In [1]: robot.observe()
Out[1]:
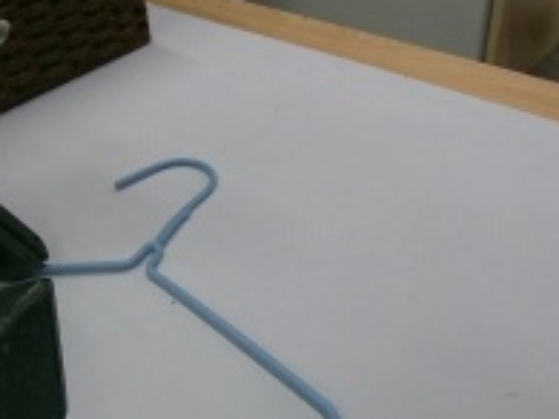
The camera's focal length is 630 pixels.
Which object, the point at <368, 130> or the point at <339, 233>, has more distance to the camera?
The point at <368, 130>.

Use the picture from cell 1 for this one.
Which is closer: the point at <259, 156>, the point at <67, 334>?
The point at <67, 334>.

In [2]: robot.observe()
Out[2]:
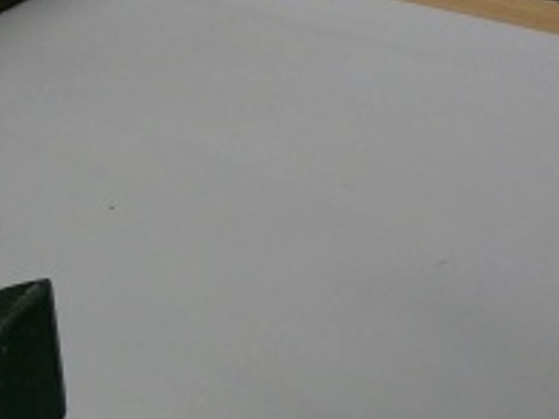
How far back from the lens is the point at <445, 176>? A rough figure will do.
Approximately 31 centimetres.

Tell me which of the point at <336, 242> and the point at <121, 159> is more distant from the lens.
The point at <121, 159>.

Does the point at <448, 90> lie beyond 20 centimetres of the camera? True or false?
True.

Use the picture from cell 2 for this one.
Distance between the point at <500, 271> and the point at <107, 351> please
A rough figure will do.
Approximately 16 centimetres.

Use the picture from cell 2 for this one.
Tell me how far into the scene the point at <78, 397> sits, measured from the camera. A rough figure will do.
Approximately 23 centimetres.

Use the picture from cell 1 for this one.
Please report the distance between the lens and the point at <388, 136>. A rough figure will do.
Approximately 41 centimetres.

